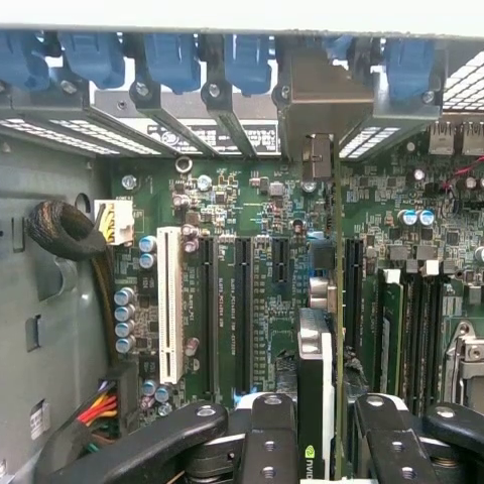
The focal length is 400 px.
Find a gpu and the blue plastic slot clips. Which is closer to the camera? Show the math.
Gpu: pixel (318, 374), depth ≈ 12.8 cm
Blue plastic slot clips: pixel (167, 55), depth ≈ 9.7 cm
Depths: 9.7 < 12.8
Answer: blue plastic slot clips
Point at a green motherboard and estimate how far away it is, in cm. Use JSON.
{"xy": [278, 202], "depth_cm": 22.3}
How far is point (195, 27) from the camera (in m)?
0.072
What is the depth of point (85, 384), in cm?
20.7
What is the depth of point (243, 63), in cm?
10.0
